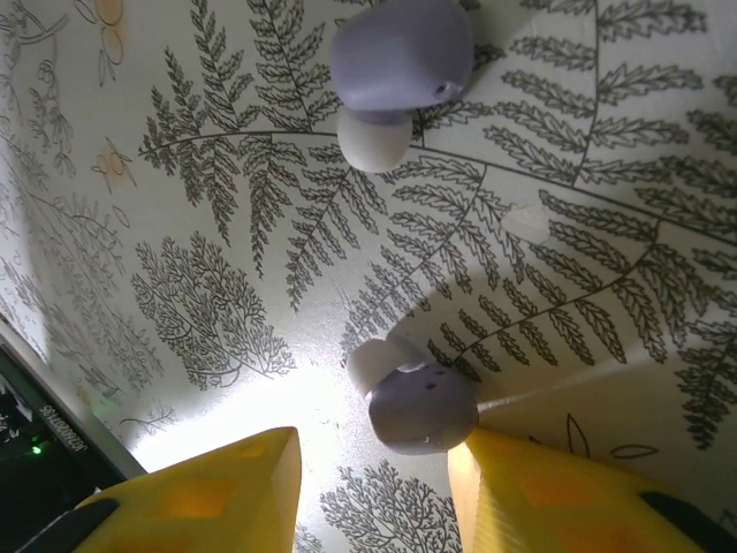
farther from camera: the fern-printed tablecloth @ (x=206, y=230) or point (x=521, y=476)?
fern-printed tablecloth @ (x=206, y=230)
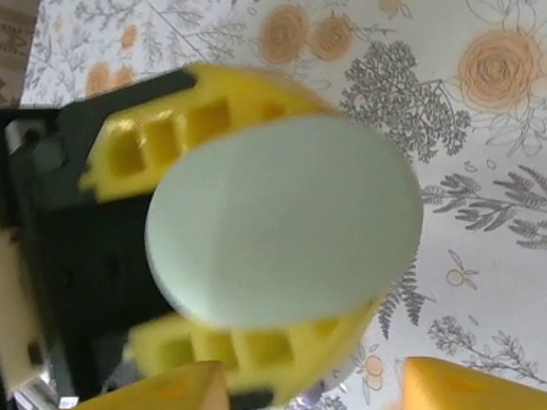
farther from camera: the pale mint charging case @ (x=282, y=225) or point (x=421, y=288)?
point (x=421, y=288)
